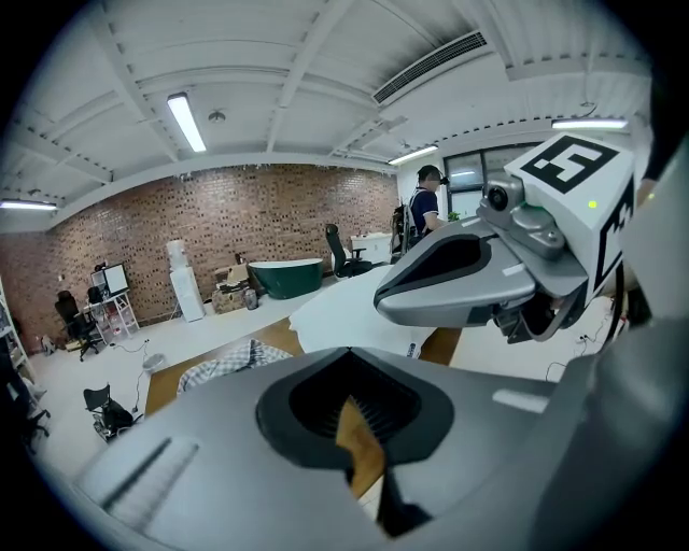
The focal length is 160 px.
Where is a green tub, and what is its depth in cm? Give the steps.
Location: (285, 277)
Endpoints: (257, 281), (321, 277)
Apparent span = √((321 - 257)² + (281 - 277)²) = 64 px
Real span ≈ 112.0 cm
Depth = focal length × real span / apparent span = 160 × 112.0 / 64 = 280.0 cm
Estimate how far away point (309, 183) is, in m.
3.207
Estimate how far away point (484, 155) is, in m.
2.887
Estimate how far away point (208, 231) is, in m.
2.213
